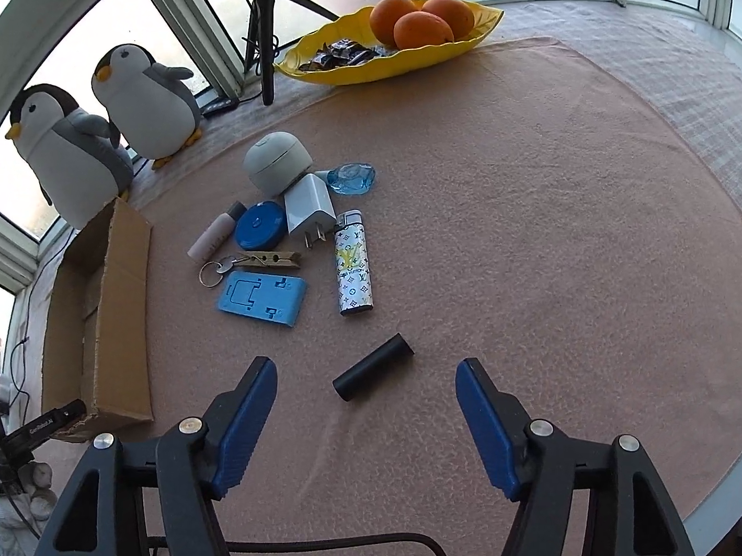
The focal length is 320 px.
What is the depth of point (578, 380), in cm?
15.7
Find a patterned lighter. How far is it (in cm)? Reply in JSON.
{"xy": [354, 270], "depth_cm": 22.2}
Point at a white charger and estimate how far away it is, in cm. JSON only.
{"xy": [309, 209], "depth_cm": 23.3}
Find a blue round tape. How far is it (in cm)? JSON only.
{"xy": [258, 225], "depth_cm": 26.5}
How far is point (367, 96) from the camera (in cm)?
32.8
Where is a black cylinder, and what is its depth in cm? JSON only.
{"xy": [373, 367], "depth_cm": 18.6}
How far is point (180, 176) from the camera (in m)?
0.378
